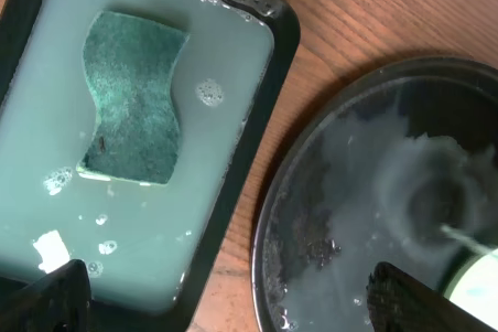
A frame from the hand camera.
lateral correction for the sponge at (x=133, y=98) = Left
remaining gripper advance to the sponge at (x=133, y=98) = 170 mm
